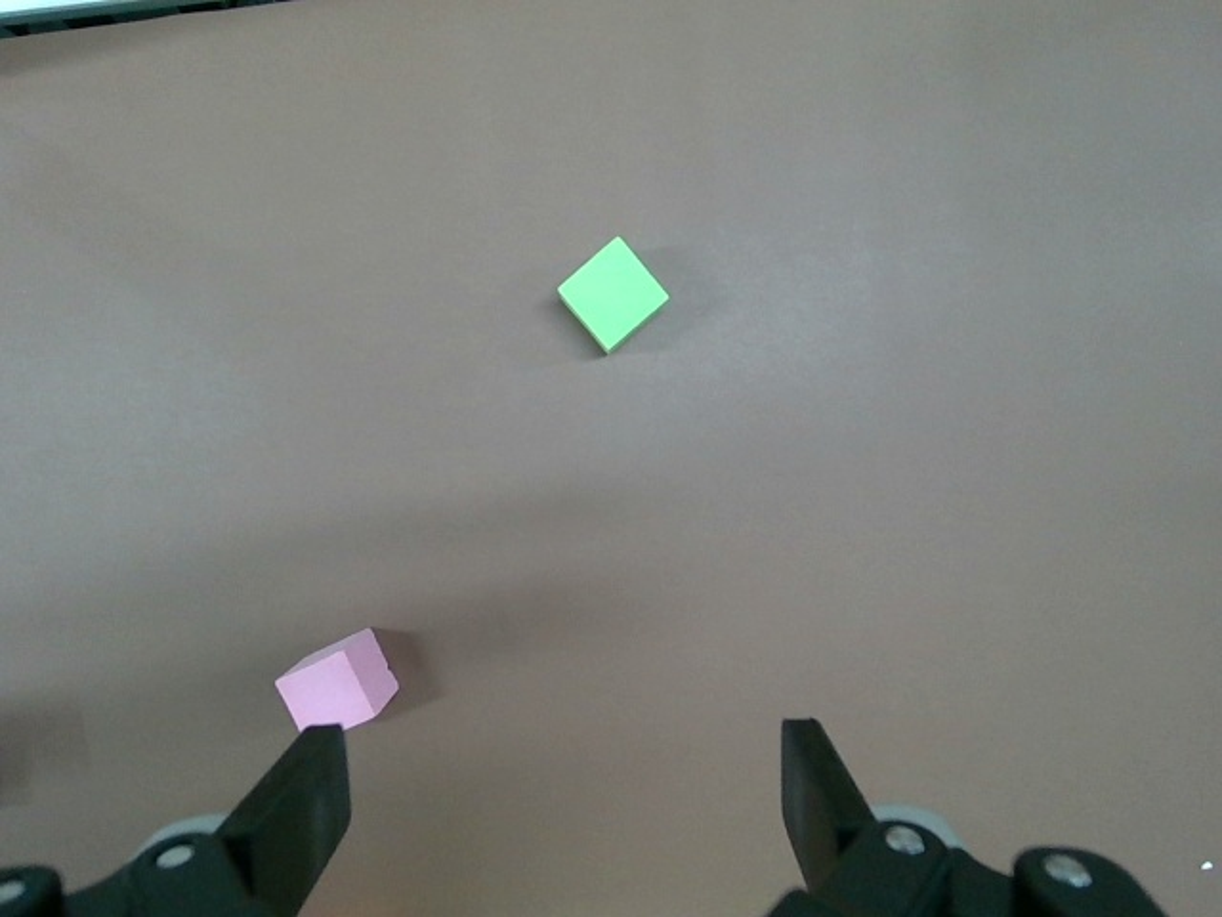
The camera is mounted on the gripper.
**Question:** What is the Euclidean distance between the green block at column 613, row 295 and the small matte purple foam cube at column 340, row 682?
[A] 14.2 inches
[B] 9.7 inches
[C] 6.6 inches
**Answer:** [A] 14.2 inches

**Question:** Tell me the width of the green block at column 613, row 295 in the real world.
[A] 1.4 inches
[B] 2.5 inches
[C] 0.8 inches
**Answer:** [B] 2.5 inches

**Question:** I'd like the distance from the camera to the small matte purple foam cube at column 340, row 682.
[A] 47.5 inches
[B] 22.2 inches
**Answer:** [B] 22.2 inches

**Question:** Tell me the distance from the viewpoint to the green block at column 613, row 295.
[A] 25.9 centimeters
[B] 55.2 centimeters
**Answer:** [B] 55.2 centimeters

